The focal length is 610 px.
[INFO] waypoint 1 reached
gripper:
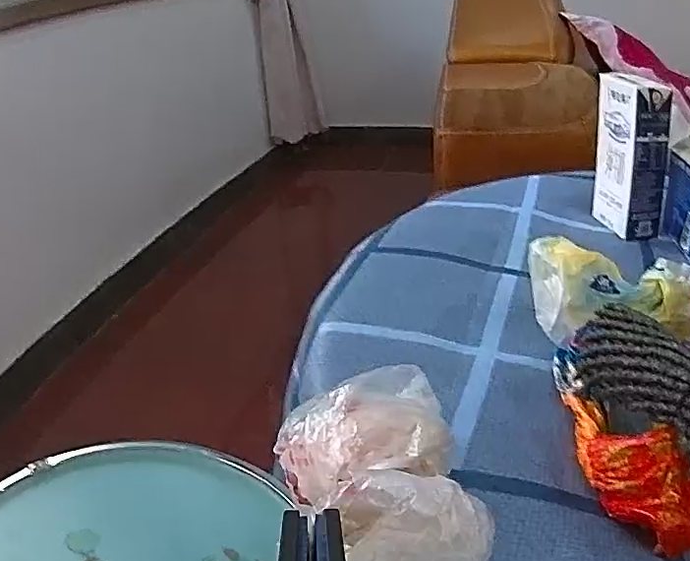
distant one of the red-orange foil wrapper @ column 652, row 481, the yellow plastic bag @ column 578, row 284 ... The yellow plastic bag
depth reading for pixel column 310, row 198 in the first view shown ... 8 feet
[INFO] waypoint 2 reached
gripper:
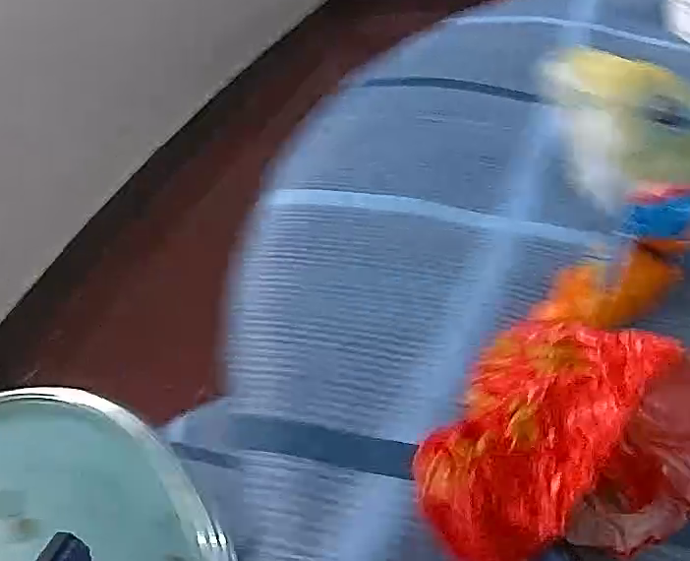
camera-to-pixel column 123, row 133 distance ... 5 feet
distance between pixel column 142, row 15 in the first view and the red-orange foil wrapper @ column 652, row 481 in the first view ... 6 feet
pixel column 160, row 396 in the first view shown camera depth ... 4 feet
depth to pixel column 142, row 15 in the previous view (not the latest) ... 6 feet
